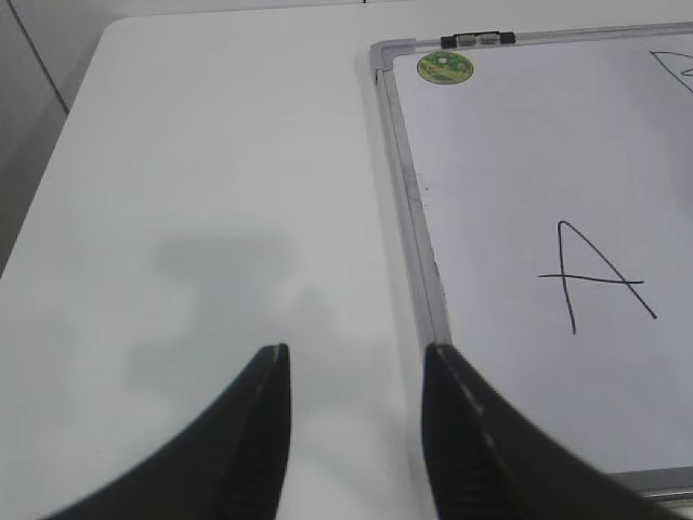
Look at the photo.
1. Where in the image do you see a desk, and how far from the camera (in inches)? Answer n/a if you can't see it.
(217, 217), 15in
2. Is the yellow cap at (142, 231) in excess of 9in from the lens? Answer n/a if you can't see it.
n/a
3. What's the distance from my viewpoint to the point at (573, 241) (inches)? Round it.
14in
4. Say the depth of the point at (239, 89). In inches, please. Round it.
18in
